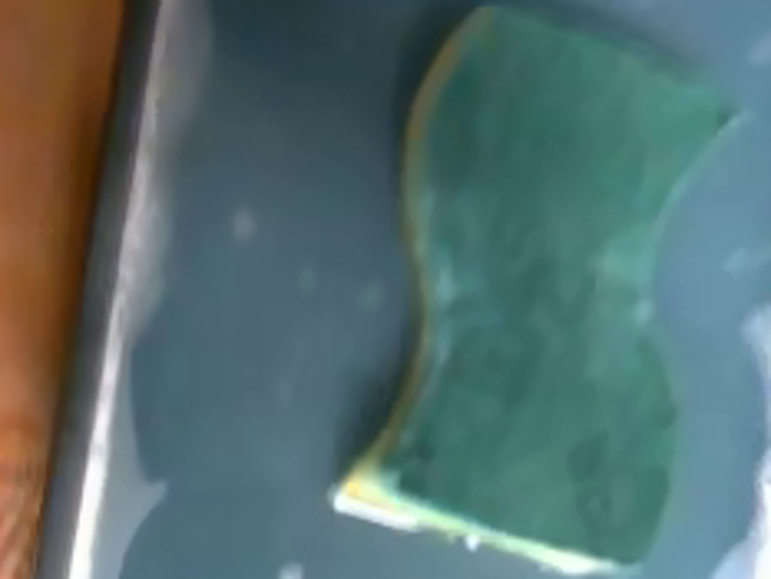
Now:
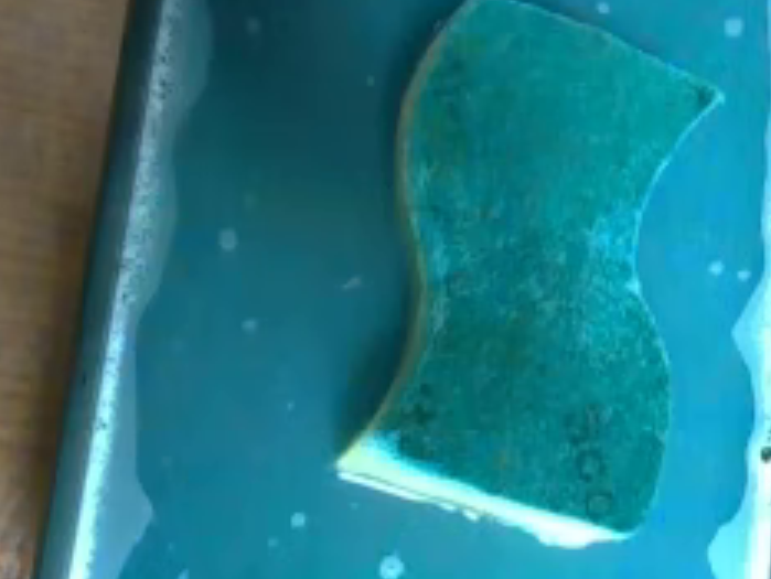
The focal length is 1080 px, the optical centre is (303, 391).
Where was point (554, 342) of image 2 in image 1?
[560, 373]
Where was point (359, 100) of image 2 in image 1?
[364, 111]
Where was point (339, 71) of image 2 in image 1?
[343, 79]
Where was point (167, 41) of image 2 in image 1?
[162, 55]
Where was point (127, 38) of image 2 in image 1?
[122, 47]
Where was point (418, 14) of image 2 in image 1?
[428, 18]
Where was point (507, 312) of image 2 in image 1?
[515, 343]
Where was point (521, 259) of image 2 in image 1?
[529, 288]
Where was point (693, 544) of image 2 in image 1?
[697, 571]
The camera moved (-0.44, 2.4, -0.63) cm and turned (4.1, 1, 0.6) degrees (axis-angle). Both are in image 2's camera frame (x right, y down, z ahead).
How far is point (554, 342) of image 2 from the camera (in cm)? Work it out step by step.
Match in image 1: (560, 373)
Lens distortion: small
With the camera's turn undone = (560, 373) rotated by (-4.1, -1, -0.6) degrees = (541, 448)
Parallax in y = 448 - 342 = 106 px
Pixels from centre = 448 - 391 = 57 px
Depth = (focal length · move down - pixels from centre · move ahead) / parallax = (1080 · 2.4 - 57 · (-0.63)) / 106 = (2592 - (-35.91)) / 106 = 2627.91 / 106 = 24.8 cm
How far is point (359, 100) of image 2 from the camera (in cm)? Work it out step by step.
Match in image 1: (364, 111)
Lens distortion: small
With the camera's turn undone = (364, 111) rotated by (-4.1, -1, -0.6) degrees = (342, 192)
Parallax in y = 192 - 100 = 92 px
Pixels from centre = 192 - 391 = -199 px
Depth = (focal length · move down - pixels from centre · move ahead) / parallax = (1080 · 2.4 - (-199) · (-0.63)) / 92 = (2592 - 125.37) / 92 = 2466.63 / 92 = 26.8 cm
